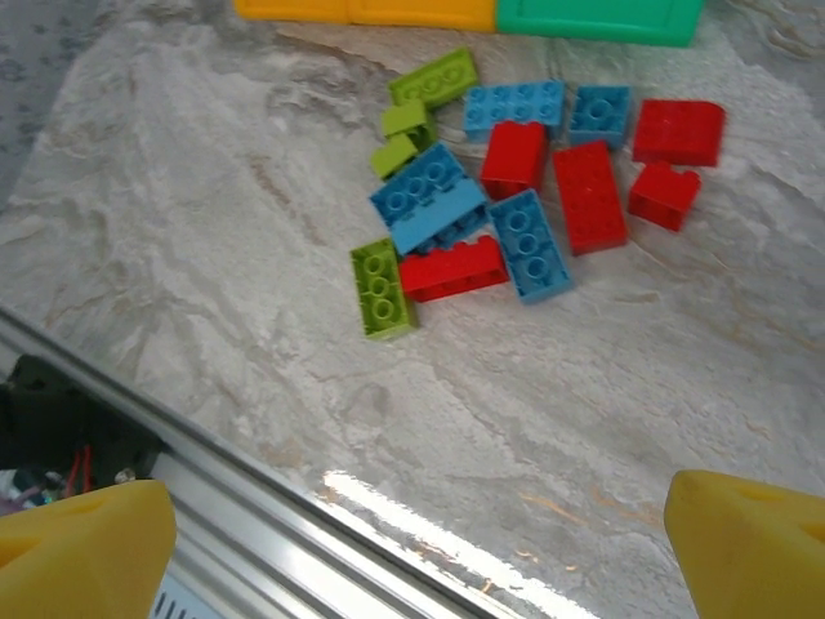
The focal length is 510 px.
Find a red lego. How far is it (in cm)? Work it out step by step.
Position in the image: (677, 132)
Opposite edges: (637, 129), (720, 134)
Span in the image = sqrt((720 - 637)^2 + (134 - 129)^2) = 83 px
Actual span: about 4.5 cm
Depth = focal length * actual span / span in the image = 510 * 4.5 / 83 = 27.7 cm
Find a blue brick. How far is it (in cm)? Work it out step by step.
Position in the image: (536, 267)
Opposite edges: (505, 257), (554, 237)
Span in the image = sqrt((554 - 505)^2 + (257 - 237)^2) = 53 px
Actual span: about 3.1 cm
Depth = focal length * actual span / span in the image = 510 * 3.1 / 53 = 29.8 cm
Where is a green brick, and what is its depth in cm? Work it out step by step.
Position in the image: (388, 312)
Opposite edges: (372, 242), (393, 336)
Span in the image = sqrt((393 - 372)^2 + (336 - 242)^2) = 96 px
Actual span: about 6.6 cm
Depth = focal length * actual span / span in the image = 510 * 6.6 / 96 = 35.1 cm
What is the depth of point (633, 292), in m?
0.295
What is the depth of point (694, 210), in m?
0.293
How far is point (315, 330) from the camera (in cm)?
37.0
